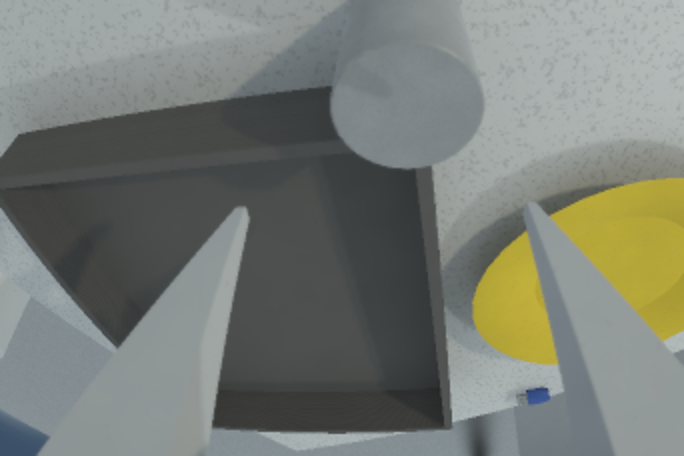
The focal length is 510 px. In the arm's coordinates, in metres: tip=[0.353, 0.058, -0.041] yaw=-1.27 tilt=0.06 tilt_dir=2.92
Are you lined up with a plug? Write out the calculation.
Plug: at (535, 397)
Going straight down, the gripper lands at: (387, 142)
Gap right in the image ≈ 0.115 m
Gap up in the image ≈ -0.295 m
Image right, in the arm's axes = (cos(yaw), sin(yaw)) = (cos(-1.27), sin(-1.27)) = (0.296, -0.955)
Image up, in the arm's axes = (-sin(yaw), cos(yaw)) = (0.955, 0.296)
Move = gap right × image right + gap up × image up = 0.115 × (0.296, -0.955) + (-0.295) × (0.955, 0.296) = (-0.248, -0.197) m
New position = tip + move = (0.353, 0.058) + (-0.248, -0.197) = (0.105, -0.139) m
Distance to move = √((-0.248)² + (-0.197)²) = 0.317 m
Lined up (within 0.02 m)? 0.317 ≥ 0.02, so no
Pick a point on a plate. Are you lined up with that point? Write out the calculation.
Plate: at (639, 251)
Going straight down, the gripper lands at: (387, 142)
Gap right in the image ≈ 0.140 m
Gap up in the image ≈ -0.116 m
Image right, in the arm's axes = (cos(yaw), sin(yaw)) = (cos(-1.27), sin(-1.27)) = (0.296, -0.955)
Image up, in the arm's axes = (-sin(yaw), cos(yaw)) = (0.955, 0.296)
Move = gap right × image right + gap up × image up = 0.140 × (0.296, -0.955) + (-0.116) × (0.955, 0.296) = (-0.069, -0.168) m
New position = tip + move = (0.353, 0.058) + (-0.069, -0.168) = (0.284, -0.110) m
Distance to move = √((-0.069)² + (-0.168)²) = 0.182 m
Lined up (within 0.02 m)? 0.182 ≥ 0.02, so no
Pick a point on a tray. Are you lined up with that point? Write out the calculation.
Tray: at (303, 263)
Going straight down, the gripper lands at: (387, 142)
Gap right in the image ≈ -0.048 m
Gap up in the image ≈ -0.122 m
Image right, in the arm's axes = (cos(yaw), sin(yaw)) = (cos(-1.27), sin(-1.27)) = (0.296, -0.955)
Image up, in the arm's axes = (-sin(yaw), cos(yaw)) = (0.955, 0.296)
Move = gap right × image right + gap up × image up = -0.048 × (0.296, -0.955) + (-0.122) × (0.955, 0.296) = (-0.131, 0.010) m
New position = tip + move = (0.353, 0.058) + (-0.131, 0.010) = (0.222, 0.068) m
Distance to move = √((-0.131)² + 0.010²) = 0.131 m
Lined up (within 0.02 m)? 0.131 ≥ 0.02, so no
